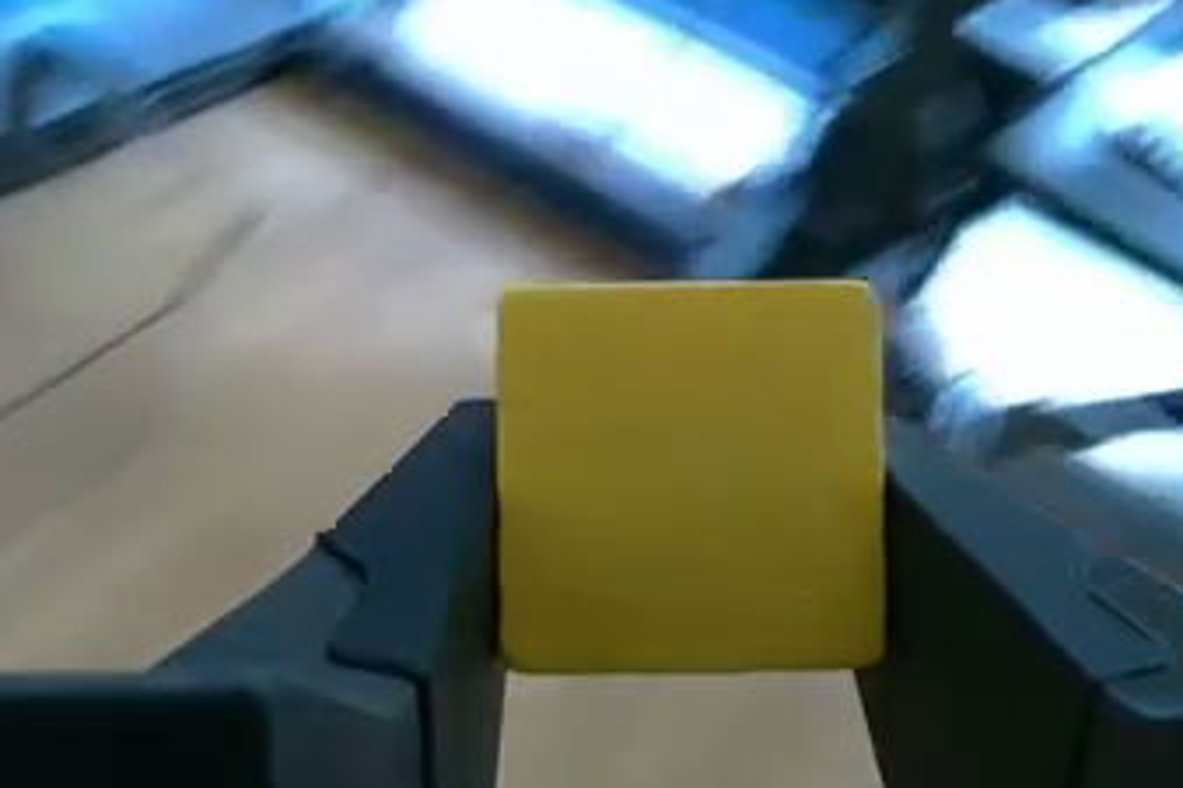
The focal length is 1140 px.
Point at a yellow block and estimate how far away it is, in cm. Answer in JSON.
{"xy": [687, 390], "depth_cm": 8.9}
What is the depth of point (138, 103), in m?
0.660
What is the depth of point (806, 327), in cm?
9.0
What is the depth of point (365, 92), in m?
0.781
